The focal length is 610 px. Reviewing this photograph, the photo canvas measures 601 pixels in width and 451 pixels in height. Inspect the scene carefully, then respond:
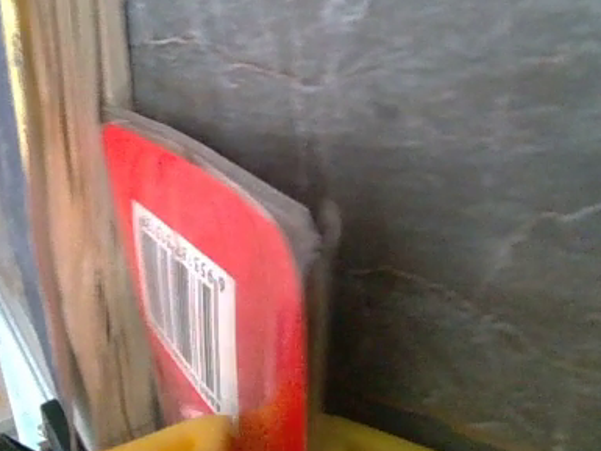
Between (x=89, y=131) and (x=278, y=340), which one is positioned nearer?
(x=278, y=340)

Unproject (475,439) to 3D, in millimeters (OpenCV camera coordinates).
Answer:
(21, 25, 74)

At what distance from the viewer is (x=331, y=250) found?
85mm

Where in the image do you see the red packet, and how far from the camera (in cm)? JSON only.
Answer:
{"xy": [217, 281], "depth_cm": 9.0}

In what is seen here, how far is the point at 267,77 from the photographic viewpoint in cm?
8.6

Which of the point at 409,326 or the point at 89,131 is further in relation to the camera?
the point at 89,131

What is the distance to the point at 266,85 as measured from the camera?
87 millimetres

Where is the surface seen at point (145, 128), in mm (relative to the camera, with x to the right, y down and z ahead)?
(-29, -18, 113)

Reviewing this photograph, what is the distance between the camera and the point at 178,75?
107 millimetres

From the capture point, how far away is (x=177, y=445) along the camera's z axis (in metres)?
0.08

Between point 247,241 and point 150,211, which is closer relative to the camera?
point 247,241

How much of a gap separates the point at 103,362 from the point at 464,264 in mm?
107

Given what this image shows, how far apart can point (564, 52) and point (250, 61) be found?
48 mm

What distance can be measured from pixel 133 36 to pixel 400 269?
75 mm

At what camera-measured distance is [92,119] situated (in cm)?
12.0

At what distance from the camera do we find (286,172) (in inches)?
3.51

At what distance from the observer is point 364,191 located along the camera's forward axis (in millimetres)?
76
